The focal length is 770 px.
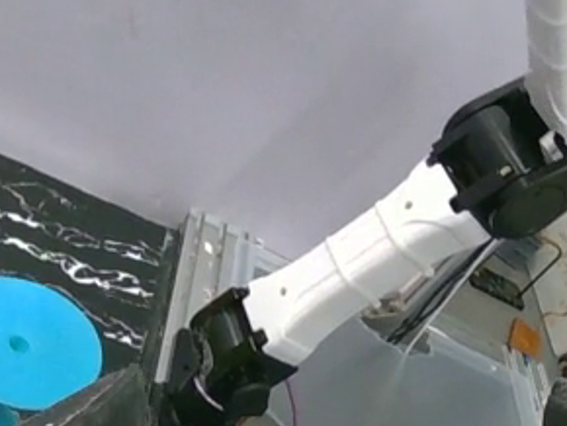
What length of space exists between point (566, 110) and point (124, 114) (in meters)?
0.497

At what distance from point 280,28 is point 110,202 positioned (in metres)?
0.268

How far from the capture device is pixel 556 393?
0.130 metres

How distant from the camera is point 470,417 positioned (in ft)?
3.063

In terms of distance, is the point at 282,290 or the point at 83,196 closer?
the point at 282,290

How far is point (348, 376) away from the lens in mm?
866

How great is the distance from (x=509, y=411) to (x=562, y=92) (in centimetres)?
64.4

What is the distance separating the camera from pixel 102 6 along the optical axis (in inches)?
29.87

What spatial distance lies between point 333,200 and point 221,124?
158 millimetres

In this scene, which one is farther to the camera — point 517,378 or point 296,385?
point 517,378

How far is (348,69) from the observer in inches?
31.29

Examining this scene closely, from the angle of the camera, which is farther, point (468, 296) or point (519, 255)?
point (519, 255)

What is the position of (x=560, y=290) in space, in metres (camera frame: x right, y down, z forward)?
(1.083, 0.300, 2.908)

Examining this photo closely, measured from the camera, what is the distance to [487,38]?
769mm

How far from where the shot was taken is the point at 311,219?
91.9 centimetres

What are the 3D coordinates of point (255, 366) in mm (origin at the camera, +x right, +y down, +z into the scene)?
(-22, 122, 602)

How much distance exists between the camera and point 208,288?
0.845m
